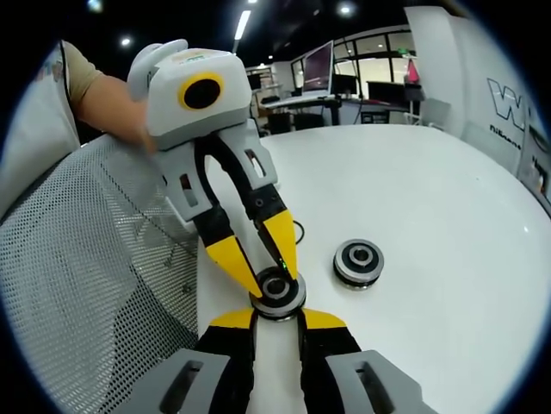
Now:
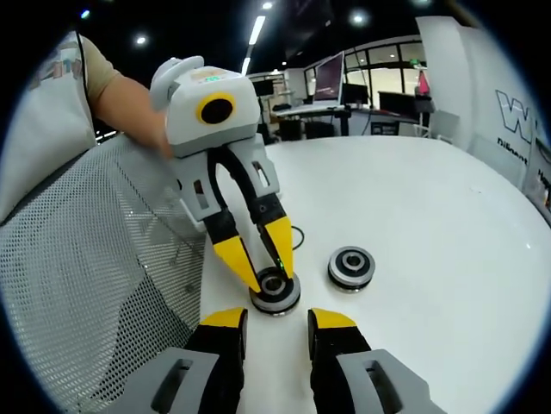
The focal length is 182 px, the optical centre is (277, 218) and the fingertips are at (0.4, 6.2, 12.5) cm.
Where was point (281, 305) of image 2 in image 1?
[286, 309]
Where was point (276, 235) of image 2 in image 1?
[276, 231]
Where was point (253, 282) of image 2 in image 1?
[253, 286]
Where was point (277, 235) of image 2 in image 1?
[278, 232]
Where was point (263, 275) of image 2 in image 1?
[264, 277]
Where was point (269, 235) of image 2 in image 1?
[268, 232]
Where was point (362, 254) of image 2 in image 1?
[370, 247]
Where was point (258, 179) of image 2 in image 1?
[253, 170]
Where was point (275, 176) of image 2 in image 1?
[271, 165]
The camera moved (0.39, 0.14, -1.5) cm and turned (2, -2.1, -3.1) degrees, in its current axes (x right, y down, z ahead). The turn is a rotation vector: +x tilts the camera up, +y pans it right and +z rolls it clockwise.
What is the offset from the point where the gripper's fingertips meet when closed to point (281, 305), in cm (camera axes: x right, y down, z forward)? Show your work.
In image 1: (286, 309)
Lens distortion: small
Without the rotation = (286, 309) rotated by (-2, 2.1, 3.1) degrees = (288, 318)
Disparity in y = 318 − 305 = 13 px
Pixels from centre = 318 − 218 = 100 px
Depth = (focal length × move down − pixels from centre × move ahead) / disparity = (182 × 0.14 − 100 × (-1.5)) / 13 = (25.48 − (-150)) / 13 = 175.48 / 13 = 13.5 cm
Right of the camera ≈ 0.3 cm
Down from the camera ≈ 6.9 cm
From the fingertips = (right, down, depth) − fingertips = (0.3, 6.9, 13.5) − (0.4, 6.2, 12.5) = (-0.1, 0.7, 1.0) cm
Would closing now pinch that exact spot? maybe
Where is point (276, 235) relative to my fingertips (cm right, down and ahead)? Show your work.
In image 1: (276, 231)
Lens distortion: small
Without the rotation = (276, 231) rotated by (-2, 2.1, 3.1) degrees = (282, 238)
Disparity in x = 282 − 276 = 6 px, too small to triangulate
Depth ≈ 14.0 cm
Right of the camera = (x − centre x) × depth / focal length = (276 − 277) × 14.0 / 182 = -0.1 cm
Down from the camera = (y − centre y) × depth / focal length = (235 − 218) × 14.0 / 182 = 1.3 cm
From the fingertips = (right, down, depth) − fingertips = (-0.1, 1.3, 14.0) − (0.4, 6.2, 12.5) = (-0.5, -4.9, 1.5) cm
Would closing now pinch that exact spot? no
